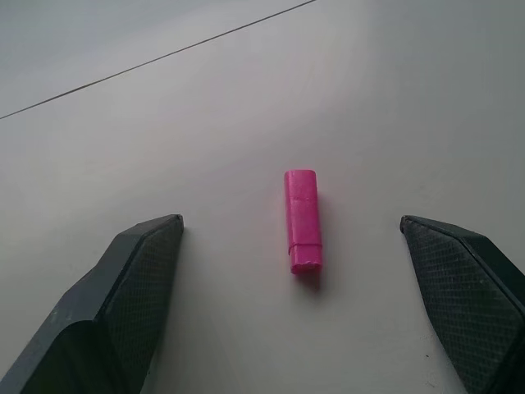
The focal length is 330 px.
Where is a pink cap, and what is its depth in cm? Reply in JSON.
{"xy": [305, 245], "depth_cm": 9.0}
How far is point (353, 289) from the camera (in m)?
0.09
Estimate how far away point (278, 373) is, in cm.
8.2
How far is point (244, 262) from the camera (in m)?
0.10
